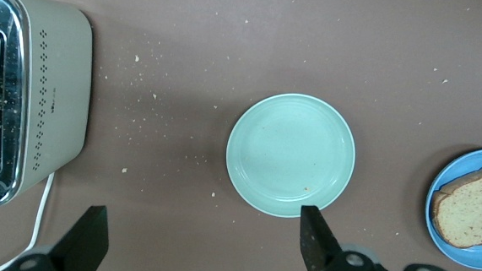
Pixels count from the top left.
> Gripper yanks the toaster sideways, camera view: which way does it go, left or right?
Right.
> From the wrist camera's view, which side of the toaster faces away from the gripper: left or right?
Left.
